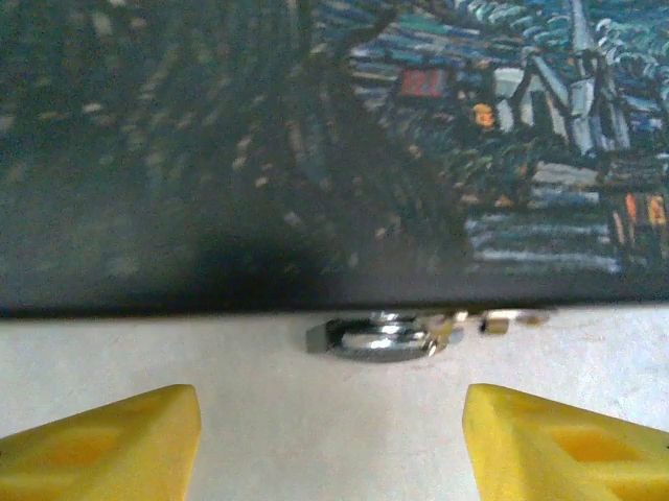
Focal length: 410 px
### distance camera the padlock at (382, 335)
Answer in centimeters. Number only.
8.3

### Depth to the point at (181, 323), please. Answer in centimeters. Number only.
12.4

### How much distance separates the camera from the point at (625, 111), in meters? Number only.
0.065

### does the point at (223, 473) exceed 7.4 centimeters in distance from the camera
Yes.

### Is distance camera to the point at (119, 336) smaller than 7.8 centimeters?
No.

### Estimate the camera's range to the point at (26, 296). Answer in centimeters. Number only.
4.2

